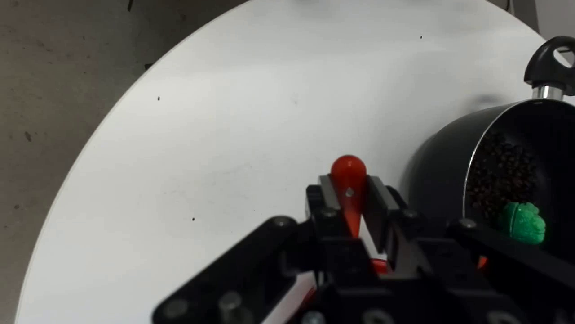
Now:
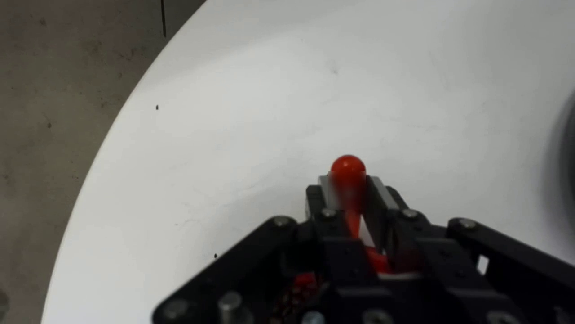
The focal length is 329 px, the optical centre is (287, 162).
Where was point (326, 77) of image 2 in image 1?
[289, 104]
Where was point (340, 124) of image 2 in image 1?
[294, 139]
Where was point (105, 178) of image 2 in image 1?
[104, 148]
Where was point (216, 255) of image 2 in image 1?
[193, 219]
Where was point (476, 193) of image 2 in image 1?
hidden
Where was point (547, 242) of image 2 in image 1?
hidden
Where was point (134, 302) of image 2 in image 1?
[122, 250]
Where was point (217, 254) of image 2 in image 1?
[195, 218]
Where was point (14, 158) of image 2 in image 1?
out of view
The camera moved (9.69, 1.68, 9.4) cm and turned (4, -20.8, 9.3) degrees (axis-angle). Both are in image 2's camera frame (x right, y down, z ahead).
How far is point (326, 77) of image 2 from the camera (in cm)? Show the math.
Match in image 1: (289, 104)
Lens distortion: small
Corrected for the turn = (289, 104) rotated by (-4, 20.8, -9.3) degrees = (405, 115)
Disparity in x = 405 − 326 = 79 px
Pixels from centre = 405 − 287 = 118 px
Depth = (focal length × move right − pixels from centre × move ahead) ÷ disparity = (329 × 9.69 − 118 × 9.4) ÷ 79 = (3188.01 − 1109.2) ÷ 79 = 2078.81 ÷ 79 = 26.3 cm
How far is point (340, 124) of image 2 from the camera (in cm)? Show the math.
Match in image 1: (294, 139)
Lens distortion: small
Corrected for the turn = (294, 139) rotated by (-4, 20.8, -9.3) degrees = (417, 150)
Disparity in x = 417 − 340 = 77 px
Pixels from centre = 417 − 287 = 130 px
Depth = (focal length × move right − pixels from centre × move ahead) ÷ disparity = (329 × 9.69 − 130 × 9.4) ÷ 77 = (3188.01 − 1222) ÷ 77 = 1966.01 ÷ 77 = 25.5 cm
